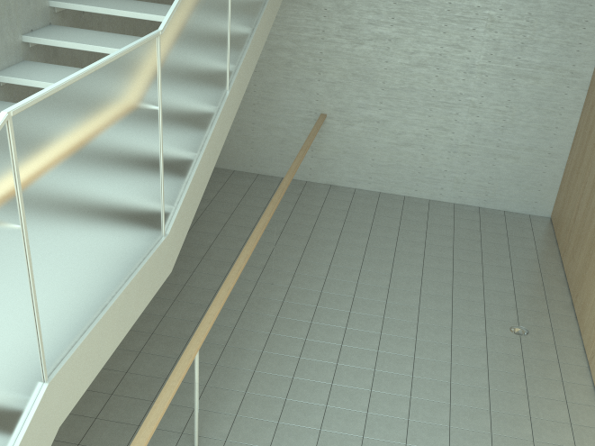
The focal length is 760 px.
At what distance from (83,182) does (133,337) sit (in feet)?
11.5

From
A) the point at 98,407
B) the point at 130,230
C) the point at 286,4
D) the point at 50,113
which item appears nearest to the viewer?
the point at 50,113

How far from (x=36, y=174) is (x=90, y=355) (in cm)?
91

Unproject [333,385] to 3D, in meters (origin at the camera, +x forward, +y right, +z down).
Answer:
(6.11, 0.29, 1.27)

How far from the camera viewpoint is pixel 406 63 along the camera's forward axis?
989 cm

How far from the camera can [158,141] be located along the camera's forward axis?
417cm

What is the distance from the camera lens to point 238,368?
245 inches

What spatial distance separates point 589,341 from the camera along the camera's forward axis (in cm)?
693

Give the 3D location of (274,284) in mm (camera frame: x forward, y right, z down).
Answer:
(7712, -233, 593)

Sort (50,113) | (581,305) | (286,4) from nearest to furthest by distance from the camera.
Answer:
(50,113) < (581,305) < (286,4)

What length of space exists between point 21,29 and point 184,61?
2022mm

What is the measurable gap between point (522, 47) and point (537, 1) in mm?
466

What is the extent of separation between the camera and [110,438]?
523cm

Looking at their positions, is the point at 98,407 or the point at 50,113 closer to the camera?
the point at 50,113

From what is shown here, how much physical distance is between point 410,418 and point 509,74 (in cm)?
529

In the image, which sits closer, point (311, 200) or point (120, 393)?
point (120, 393)

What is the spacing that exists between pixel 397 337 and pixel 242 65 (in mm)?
2651

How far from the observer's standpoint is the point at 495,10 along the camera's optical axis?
9.53 metres

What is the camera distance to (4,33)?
5721 mm

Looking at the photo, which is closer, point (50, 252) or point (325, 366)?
point (50, 252)

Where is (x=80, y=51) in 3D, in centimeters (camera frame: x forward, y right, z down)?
(697, -178, -133)

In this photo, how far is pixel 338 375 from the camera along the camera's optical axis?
6.25 m

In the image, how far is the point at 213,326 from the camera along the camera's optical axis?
6.83m
